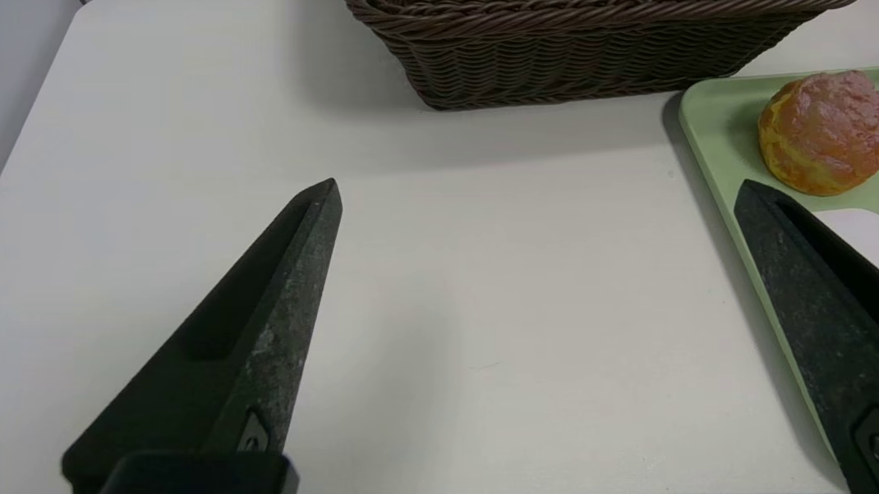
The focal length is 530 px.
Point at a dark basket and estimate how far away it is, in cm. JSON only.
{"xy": [526, 9], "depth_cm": 26.4}
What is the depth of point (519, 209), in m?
0.314
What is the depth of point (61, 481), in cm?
22.9
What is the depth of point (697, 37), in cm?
30.9
